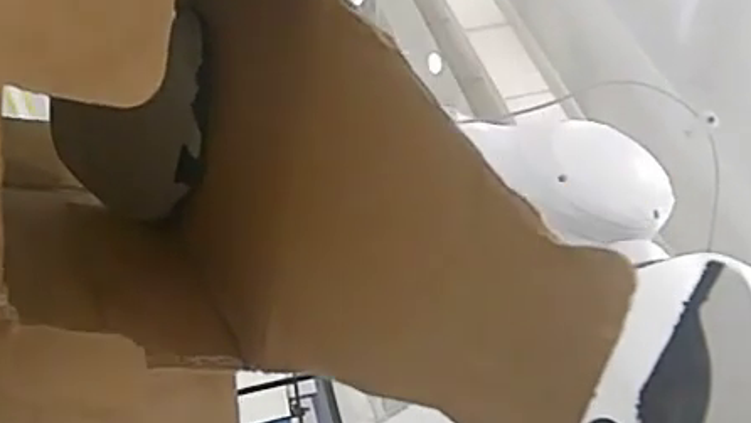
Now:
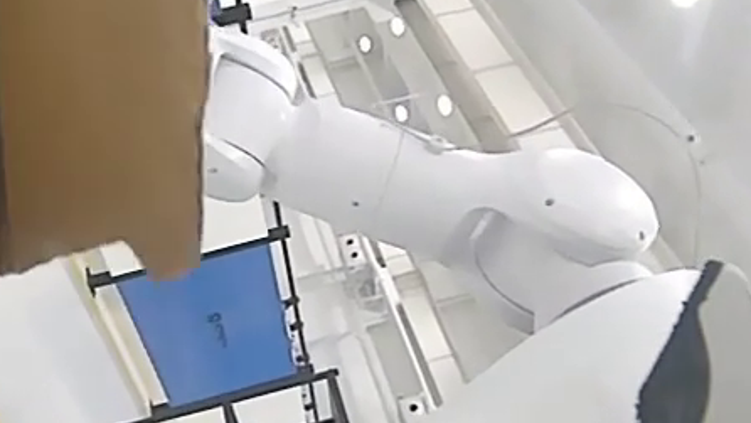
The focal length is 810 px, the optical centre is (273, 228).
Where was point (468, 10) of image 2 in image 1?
out of view
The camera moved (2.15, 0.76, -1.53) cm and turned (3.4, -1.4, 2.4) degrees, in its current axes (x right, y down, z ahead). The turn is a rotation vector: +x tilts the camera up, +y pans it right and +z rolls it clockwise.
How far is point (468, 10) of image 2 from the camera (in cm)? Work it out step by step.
Match in image 1: out of view, so can't triangulate
Depth by eye ≈ 639.4 cm
